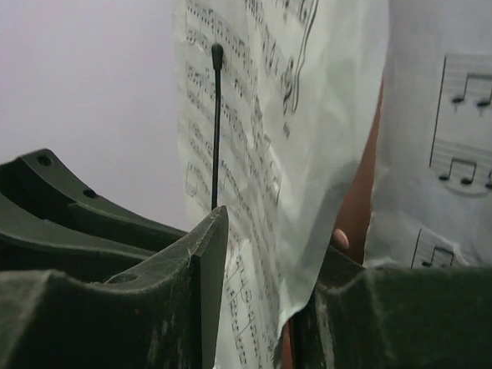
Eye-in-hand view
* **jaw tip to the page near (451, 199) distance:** 0.092 m
